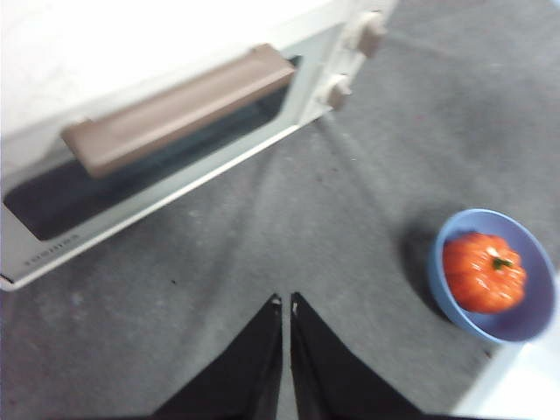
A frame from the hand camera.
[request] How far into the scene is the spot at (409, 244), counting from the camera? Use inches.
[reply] 17.8 in.
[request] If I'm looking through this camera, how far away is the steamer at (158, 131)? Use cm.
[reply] 20.5 cm.
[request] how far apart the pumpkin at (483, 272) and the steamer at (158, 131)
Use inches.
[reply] 13.2 in.
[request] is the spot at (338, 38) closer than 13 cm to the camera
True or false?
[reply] False.
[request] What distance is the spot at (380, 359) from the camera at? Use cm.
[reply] 39.1 cm.
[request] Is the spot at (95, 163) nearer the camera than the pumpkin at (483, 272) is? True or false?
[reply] True.
